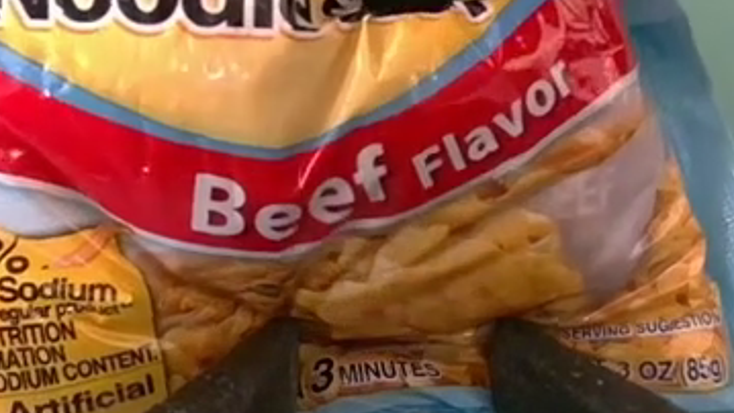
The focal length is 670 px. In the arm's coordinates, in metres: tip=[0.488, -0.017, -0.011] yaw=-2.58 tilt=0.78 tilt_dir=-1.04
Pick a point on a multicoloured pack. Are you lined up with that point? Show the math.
Multicoloured pack: at (154, 154)
Spot straight below the gripper: (396, 348)
Gap right in the image ≈ -0.033 m
Gap up in the image ≈ 0.015 m
Image right, in the arm's axes = (cos(yaw), sin(yaw)) = (cos(-2.58), sin(-2.58)) = (-0.846, -0.533)
Image up, in the arm's axes = (-sin(yaw), cos(yaw)) = (0.533, -0.846)
Move = gap right * image right + gap up * image up = -0.033 * (-0.846, -0.533) + 0.015 * (0.533, -0.846) = (0.036, 0.005) m
Goal = tip + move = (0.488, -0.017) + (0.036, 0.005) = (0.524, -0.012) m
Length of the move = sqrt(0.036^2 + 0.005^2) = 0.036 m
Lined up (within 0.02 m)? 0.036 >= 0.02, so no
